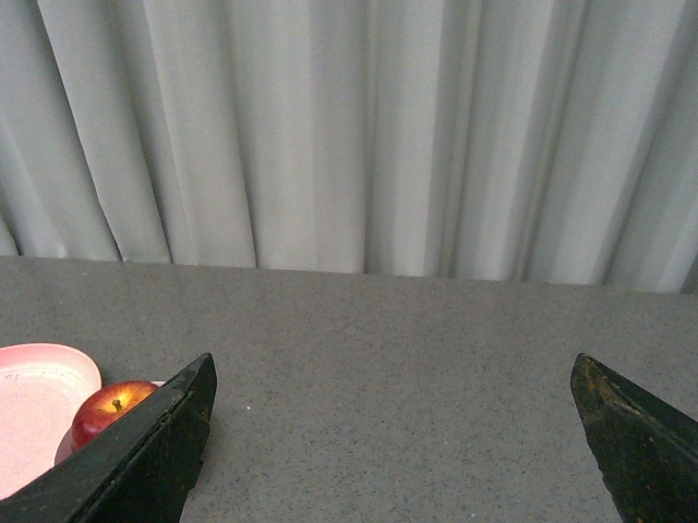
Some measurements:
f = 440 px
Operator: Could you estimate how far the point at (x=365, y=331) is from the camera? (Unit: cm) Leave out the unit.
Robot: 57
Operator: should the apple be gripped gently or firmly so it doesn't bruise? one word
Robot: Gently
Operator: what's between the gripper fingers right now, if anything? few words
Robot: nothing, gripper is open
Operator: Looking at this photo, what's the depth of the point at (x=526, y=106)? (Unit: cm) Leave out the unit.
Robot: 55
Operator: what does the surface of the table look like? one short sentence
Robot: It's dark grey with a fine speckled texture.
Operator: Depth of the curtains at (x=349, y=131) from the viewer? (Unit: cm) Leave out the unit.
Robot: 58
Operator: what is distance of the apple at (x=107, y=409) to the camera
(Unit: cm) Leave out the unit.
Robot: 34
